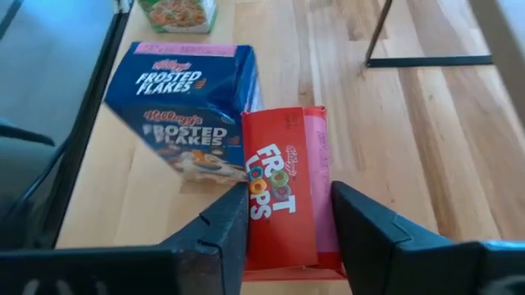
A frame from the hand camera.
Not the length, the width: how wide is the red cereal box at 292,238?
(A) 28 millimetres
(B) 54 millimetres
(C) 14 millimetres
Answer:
A
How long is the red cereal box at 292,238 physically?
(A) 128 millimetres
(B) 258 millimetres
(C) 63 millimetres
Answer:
C
